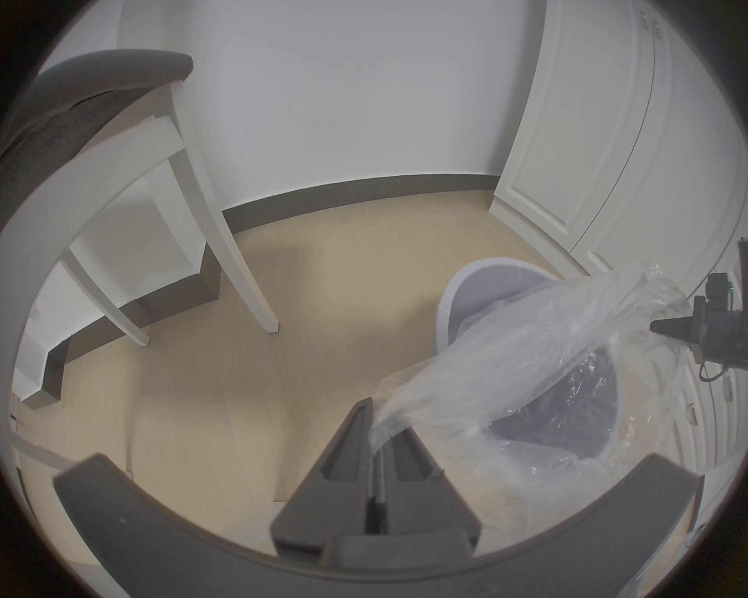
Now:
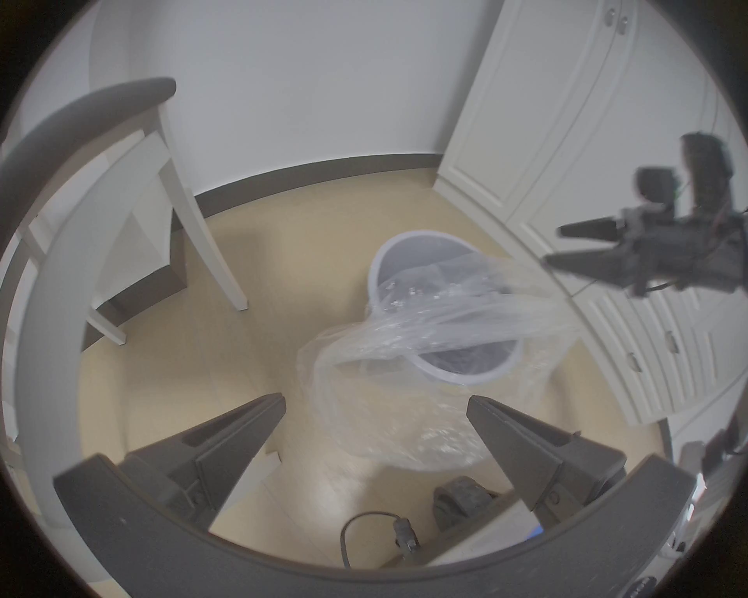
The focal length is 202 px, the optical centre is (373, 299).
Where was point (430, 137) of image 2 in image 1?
[484, 158]
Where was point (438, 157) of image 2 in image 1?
[495, 178]
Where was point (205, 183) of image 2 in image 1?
[247, 194]
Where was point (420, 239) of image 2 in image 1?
[499, 268]
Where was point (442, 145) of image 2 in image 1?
[498, 166]
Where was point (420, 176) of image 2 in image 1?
[475, 198]
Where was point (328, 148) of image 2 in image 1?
[379, 165]
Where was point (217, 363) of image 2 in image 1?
[235, 389]
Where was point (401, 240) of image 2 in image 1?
[477, 268]
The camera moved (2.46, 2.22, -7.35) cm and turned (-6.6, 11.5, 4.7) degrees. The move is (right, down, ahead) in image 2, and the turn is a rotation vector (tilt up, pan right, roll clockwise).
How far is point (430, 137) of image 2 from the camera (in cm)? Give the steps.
Same point in image 1: (484, 158)
Lens distortion: too large to triangulate
Depth by eye ≈ 86.8 cm
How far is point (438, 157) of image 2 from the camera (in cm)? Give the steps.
Same point in image 1: (495, 178)
Lens distortion: too large to triangulate
Depth by eye ≈ 102.1 cm
